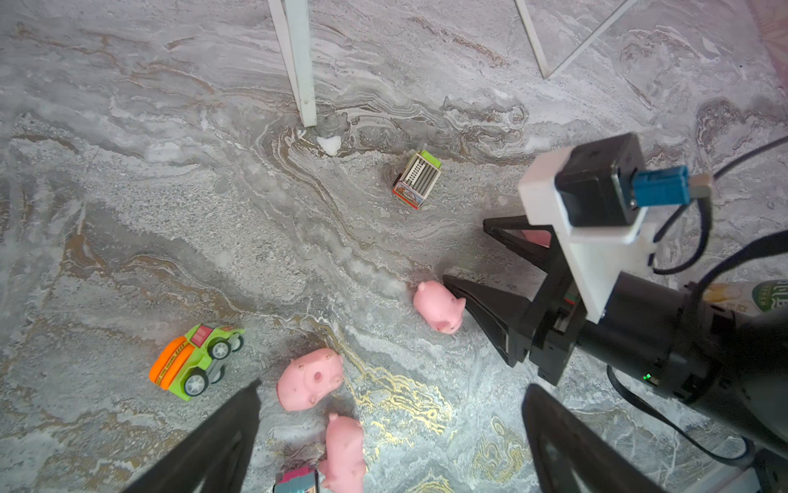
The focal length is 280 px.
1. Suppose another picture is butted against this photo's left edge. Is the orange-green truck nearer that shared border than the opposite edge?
yes
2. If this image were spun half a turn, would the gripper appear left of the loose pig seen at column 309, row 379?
yes
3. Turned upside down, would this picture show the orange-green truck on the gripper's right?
yes
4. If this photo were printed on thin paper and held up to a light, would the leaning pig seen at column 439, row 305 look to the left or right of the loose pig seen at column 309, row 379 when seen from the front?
right
